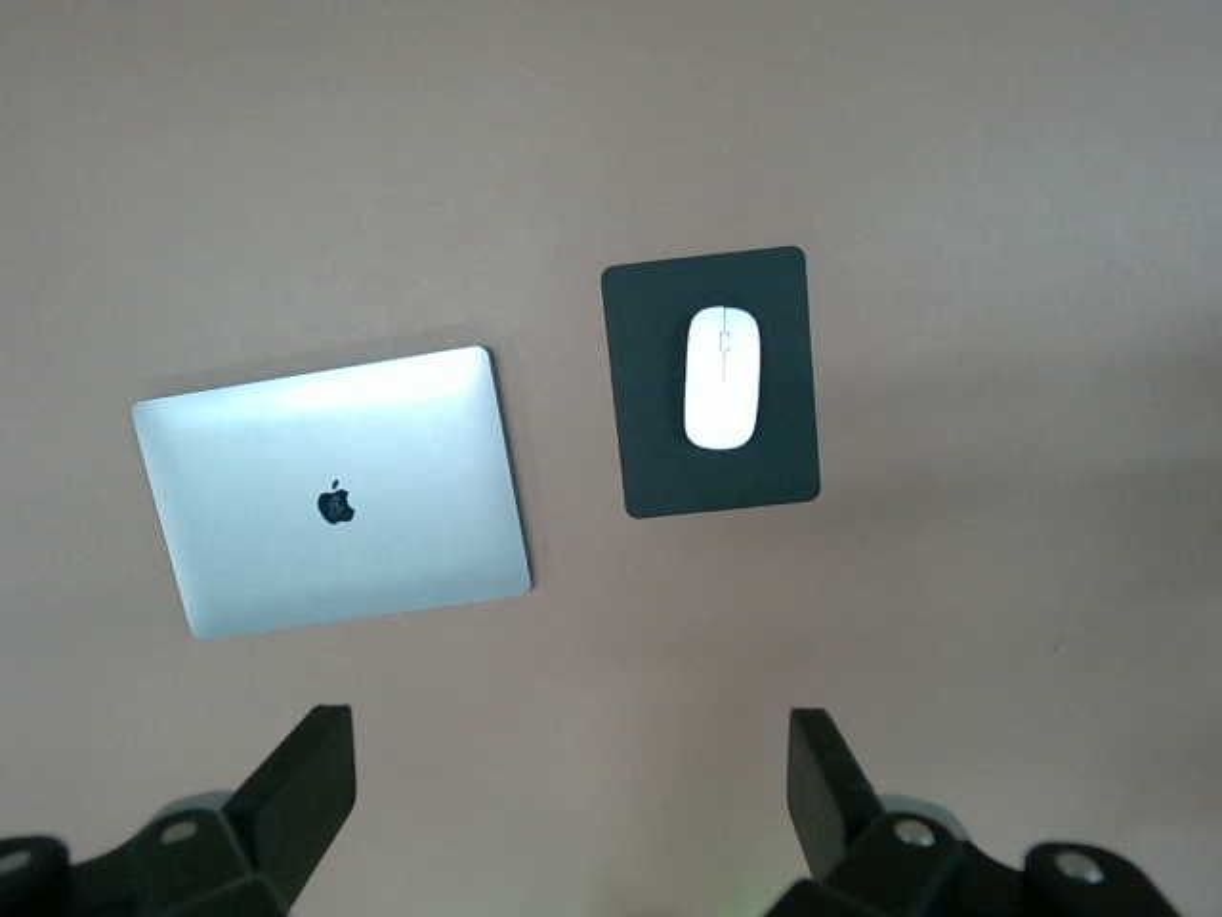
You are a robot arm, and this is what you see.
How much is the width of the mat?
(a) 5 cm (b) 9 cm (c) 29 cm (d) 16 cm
d
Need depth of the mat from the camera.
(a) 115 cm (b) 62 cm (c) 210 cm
b
